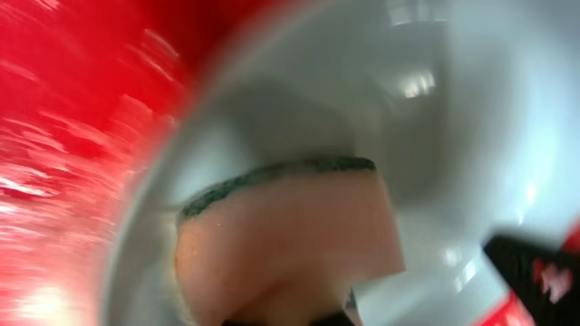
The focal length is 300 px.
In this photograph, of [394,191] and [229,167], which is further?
[394,191]

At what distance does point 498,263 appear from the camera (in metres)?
0.146

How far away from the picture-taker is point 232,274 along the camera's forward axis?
80mm

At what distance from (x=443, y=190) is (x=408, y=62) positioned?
0.185 feet

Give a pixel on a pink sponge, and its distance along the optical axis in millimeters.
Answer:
[290,237], 79 millimeters

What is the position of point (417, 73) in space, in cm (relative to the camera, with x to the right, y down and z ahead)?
(3.5, -2.5, 8.1)

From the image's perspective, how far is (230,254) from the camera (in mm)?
80

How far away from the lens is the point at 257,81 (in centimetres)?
7.0

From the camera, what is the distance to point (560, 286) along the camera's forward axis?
0.132 m

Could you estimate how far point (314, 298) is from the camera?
0.243 ft

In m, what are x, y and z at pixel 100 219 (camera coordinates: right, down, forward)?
(-0.046, 0.013, 0.070)

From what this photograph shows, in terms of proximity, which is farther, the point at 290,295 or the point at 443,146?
the point at 443,146

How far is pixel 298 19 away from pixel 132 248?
71 millimetres

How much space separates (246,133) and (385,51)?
4.1 cm

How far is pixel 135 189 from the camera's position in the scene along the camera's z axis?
2.78 inches

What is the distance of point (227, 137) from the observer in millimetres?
75

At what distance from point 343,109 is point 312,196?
2.5cm
